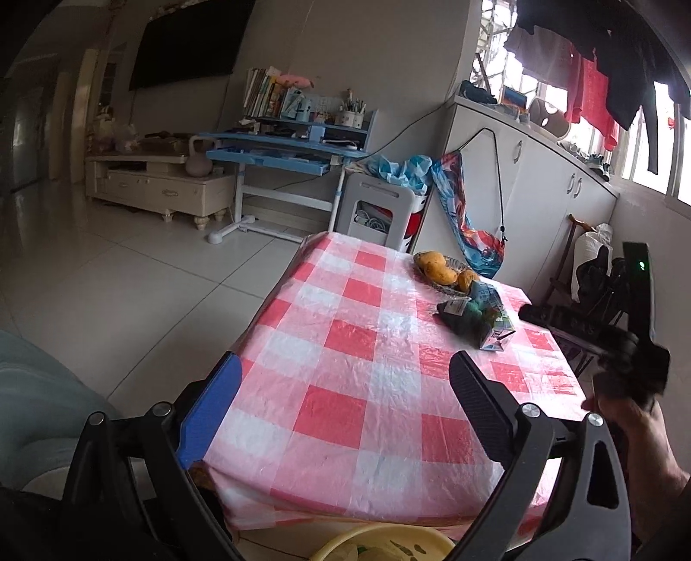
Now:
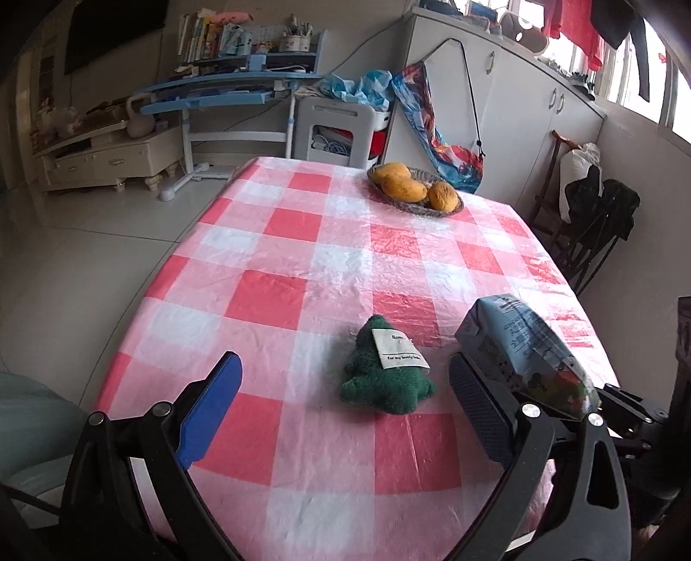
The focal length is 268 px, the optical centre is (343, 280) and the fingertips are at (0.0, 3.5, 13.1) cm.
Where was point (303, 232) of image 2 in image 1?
[370, 299]
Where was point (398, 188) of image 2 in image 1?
[437, 274]
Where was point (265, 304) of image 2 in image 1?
[351, 343]
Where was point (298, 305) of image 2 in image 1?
[372, 346]
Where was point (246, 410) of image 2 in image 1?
[342, 403]
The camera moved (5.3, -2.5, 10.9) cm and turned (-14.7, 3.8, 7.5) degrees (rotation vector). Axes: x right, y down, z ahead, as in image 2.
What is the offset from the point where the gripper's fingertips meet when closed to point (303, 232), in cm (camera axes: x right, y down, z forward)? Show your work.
In image 1: (370, 299)
Lens distortion: small
With the camera's turn undone = (370, 299) rotated by (14.7, -3.8, -7.5) degrees = (350, 227)
Disparity in x = 350 − 303 = 47 px
Pixels from centre = 350 − 343 = 7 px
Depth = (focal length × move right − pixels from centre × move ahead) / disparity = (268 × 5.3 − 7 × 10.9) / 47 = (1420.4 − 76.3) / 47 = 1344.1 / 47 = 28.6 cm
Right of the camera ≈ -4.3 cm
Down from the camera ≈ -5.3 cm
Offset = (right, down, depth) − fingertips = (-4.3, -5.3, 28.6) − (0.0, 3.5, 13.1) = (-4.3, -8.8, 15.5) cm
Would closing now pinch that exact spot? no
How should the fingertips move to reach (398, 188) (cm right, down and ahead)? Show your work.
In image 1: (437, 274)
Lens distortion: too large to triangulate
Depth ≈ 33.6 cm
Right of the camera ≈ 7.3 cm
Down from the camera ≈ -12.3 cm
Offset = (right, down, depth) − fingertips = (7.3, -12.3, 33.6) − (0.0, 3.5, 13.1) = (7.3, -15.8, 20.5) cm
Would closing now pinch that exact spot? no
